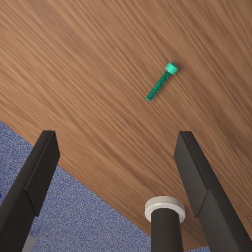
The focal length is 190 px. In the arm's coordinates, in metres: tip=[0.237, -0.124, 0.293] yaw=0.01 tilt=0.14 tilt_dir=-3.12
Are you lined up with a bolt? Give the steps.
Bolt: at (162, 80)
Going straight down, the gripper lands at: (136, 55)
Offset right in the picture ≈ 0.039 m
Offset up in the picture ≈ -0.030 m
Picture right, in the arm's axes = (cos(yaw), sin(yaw)) = (cos(0.01), sin(0.01)) = (1.000, 0.010)
Picture up, in the arm's axes = (-sin(yaw), cos(yaw)) = (-0.010, 1.000)
Move = offset right × picture right + offset up × picture up = 0.039 × (1.000, 0.010) + (-0.030) × (-0.010, 1.000) = (0.039, -0.030) m
New position = tip + move = (0.237, -0.124) + (0.039, -0.030) = (0.276, -0.154) m
Length of the move = √(0.039² + (-0.030)²) = 0.049 m
Lined up (within 0.02 m)? 0.049 ≥ 0.02, so no
